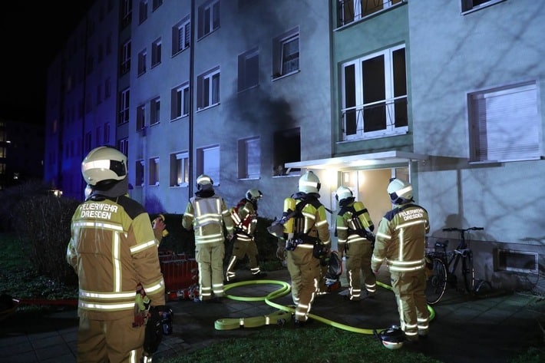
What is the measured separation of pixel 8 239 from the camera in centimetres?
1611

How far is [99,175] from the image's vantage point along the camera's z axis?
2.82m

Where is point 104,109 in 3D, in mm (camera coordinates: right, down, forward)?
(-11385, -4876, 24531)

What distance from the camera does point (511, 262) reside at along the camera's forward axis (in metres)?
6.88

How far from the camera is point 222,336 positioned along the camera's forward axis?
464cm

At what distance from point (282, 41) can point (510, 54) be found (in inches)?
277

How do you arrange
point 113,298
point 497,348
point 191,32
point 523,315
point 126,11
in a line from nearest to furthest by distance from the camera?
point 113,298, point 497,348, point 523,315, point 191,32, point 126,11

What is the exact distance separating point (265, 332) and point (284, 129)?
24.7 feet

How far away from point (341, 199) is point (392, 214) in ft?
7.00

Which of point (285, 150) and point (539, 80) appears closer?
point (539, 80)

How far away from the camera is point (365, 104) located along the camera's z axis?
959 cm

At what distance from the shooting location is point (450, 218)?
24.9 feet

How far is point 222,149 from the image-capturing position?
13.6 meters

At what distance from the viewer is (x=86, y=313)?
2689 mm

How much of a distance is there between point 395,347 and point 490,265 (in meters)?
4.03

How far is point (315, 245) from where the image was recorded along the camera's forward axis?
5.08 metres

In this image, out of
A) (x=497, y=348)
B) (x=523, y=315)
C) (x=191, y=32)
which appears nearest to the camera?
(x=497, y=348)

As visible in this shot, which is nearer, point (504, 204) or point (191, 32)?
point (504, 204)

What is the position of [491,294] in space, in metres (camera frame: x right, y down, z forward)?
(3.94, 2.03, 6.52)

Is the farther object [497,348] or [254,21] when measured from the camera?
[254,21]

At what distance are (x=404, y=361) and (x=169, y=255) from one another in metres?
4.73

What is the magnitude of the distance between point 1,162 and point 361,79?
7702 centimetres

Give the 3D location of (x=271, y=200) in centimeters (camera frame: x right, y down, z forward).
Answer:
(-4, 60, 1137)
